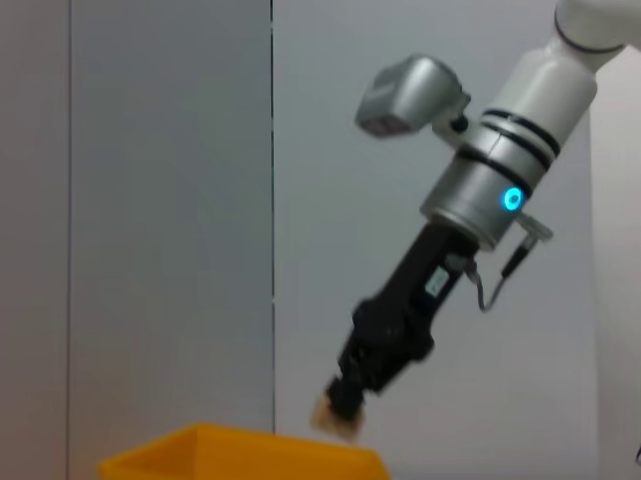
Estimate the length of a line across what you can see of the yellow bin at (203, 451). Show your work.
True size ≈ 20.6 cm
Edge pixels: (127, 452), (374, 452)
Apparent size = 374 - 127 = 247 px
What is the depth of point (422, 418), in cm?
88.9
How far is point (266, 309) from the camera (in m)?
0.946
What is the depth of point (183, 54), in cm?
77.4
